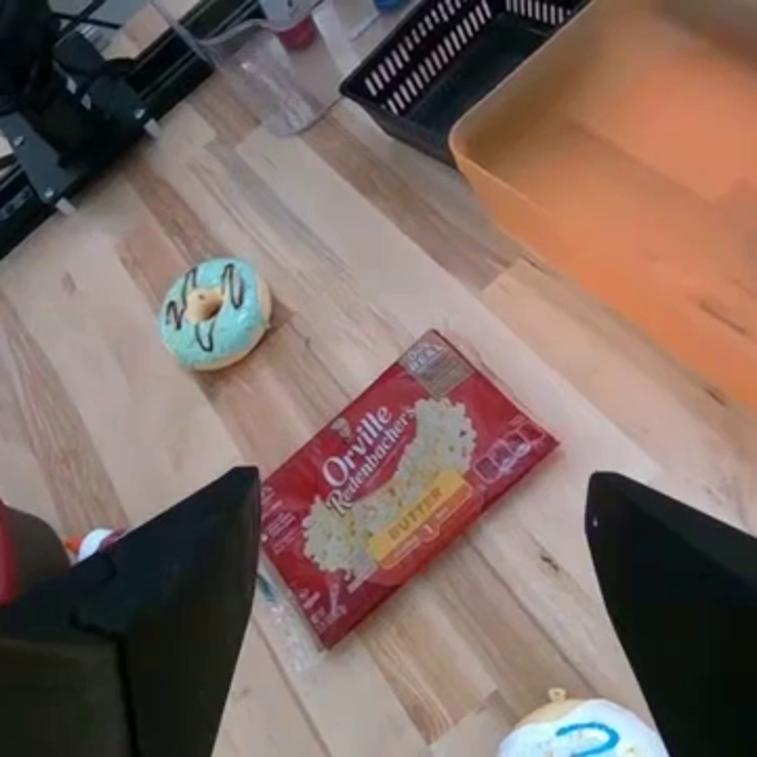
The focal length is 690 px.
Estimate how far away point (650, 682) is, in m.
0.09
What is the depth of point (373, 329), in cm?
44.2
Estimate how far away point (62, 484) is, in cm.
48.6
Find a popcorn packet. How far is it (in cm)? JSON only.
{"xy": [404, 482], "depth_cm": 37.1}
